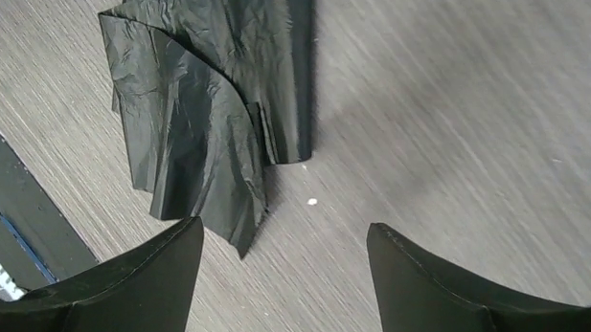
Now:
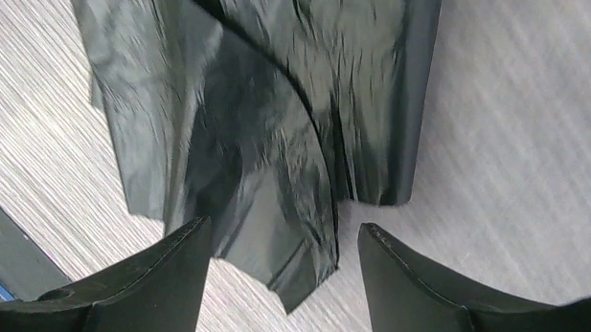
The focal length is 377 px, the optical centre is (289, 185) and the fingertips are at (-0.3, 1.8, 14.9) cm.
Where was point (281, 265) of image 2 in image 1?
[236, 221]
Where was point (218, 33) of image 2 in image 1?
[188, 59]
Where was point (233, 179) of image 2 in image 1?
[200, 154]
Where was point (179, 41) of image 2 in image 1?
[165, 64]
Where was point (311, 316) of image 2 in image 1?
[261, 265]
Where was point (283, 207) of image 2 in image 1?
[234, 175]
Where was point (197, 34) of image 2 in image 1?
[175, 60]
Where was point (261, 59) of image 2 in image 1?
[216, 74]
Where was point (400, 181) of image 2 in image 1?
[302, 147]
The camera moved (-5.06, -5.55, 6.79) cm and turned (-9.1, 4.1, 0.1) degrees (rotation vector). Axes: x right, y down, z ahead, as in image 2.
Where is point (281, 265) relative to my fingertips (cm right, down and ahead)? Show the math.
In image 1: (236, 221)
Lens distortion: small
Without the rotation = (236, 221) rotated by (9.1, -4.1, -0.1) degrees = (208, 161)
Parallax in y = 161 - 265 = -104 px
Pixels from centre = 161 - 185 = -24 px
Depth = (focal length * move down - pixels from centre * move ahead) / parallax = (377 * (-5.55) - (-24) * 6.79) / (-104) = (-2092.35 - (-162.96)) / (-104) = -1929.39 / (-104) = 18.6 cm
Right of the camera = (x - centre x) * depth / focal length = (281 - 289) * 18.6 / 377 = -0.4 cm
Down from the camera = (y - centre y) * depth / focal length = (265 - 185) * 18.6 / 377 = 3.9 cm
Offset = (right, down, depth) - fingertips = (-0.4, 3.9, 18.6) - (-0.3, 1.8, 14.9) = (-0.1, 2.1, 3.7) cm
Would the fingertips close on that exact spot? no
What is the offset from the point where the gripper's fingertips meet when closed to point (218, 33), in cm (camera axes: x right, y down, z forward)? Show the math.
In image 1: (188, 59)
Lens distortion: small
Without the rotation = (188, 59) rotated by (9.1, -4.1, -0.1) degrees = (150, -16)
Parallax in x = 150 - 218 = -68 px
Pixels from centre = 150 - 289 = -139 px
Depth = (focal length * move right - pixels from centre * move ahead) / parallax = (377 * (-5.06) - (-139) * 6.79) / (-68) = (-1907.62 - (-943.81)) / (-68) = -963.81 / (-68) = 14.2 cm
Right of the camera = (x - centre x) * depth / focal length = (218 - 289) * 14.2 / 377 = -2.7 cm
Down from the camera = (y - centre y) * depth / focal length = (33 - 185) * 14.2 / 377 = -5.7 cm
Offset = (right, down, depth) - fingertips = (-2.7, -5.7, 14.2) - (-0.3, 1.8, 14.9) = (-2.4, -7.5, -0.7) cm
Would the fingertips close on that exact spot? no
